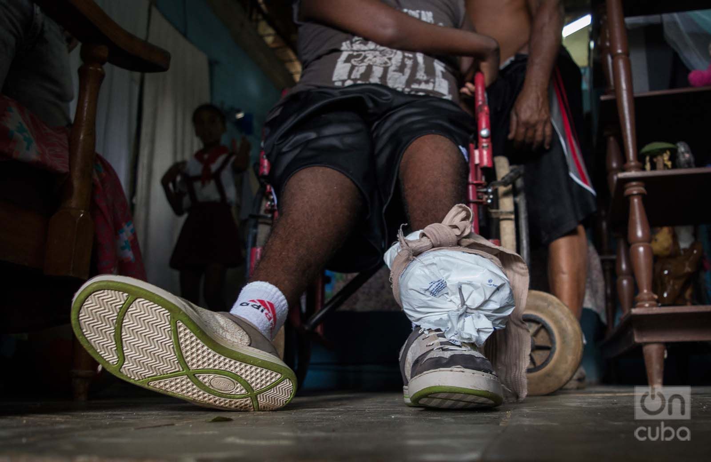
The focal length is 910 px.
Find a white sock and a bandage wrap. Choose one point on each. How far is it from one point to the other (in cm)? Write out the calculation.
White sock: at (261, 307), depth ≈ 131.4 cm
Bandage wrap: at (450, 280), depth ≈ 122.1 cm
Gap in the image plane ≈ 26.6 cm
Depth gap = 131.4 - 122.1 = 9.3 cm
Total distance = √(gap in the image plane² + depth gap²) = √(26.6² + 9.3²) = 28.2 cm
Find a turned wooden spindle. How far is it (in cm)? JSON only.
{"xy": [78, 177], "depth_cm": 148.0}
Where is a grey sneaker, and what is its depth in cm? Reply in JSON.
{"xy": [180, 345], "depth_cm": 113.3}
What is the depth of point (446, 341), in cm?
120.3
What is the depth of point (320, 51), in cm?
172.6
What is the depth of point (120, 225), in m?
1.650
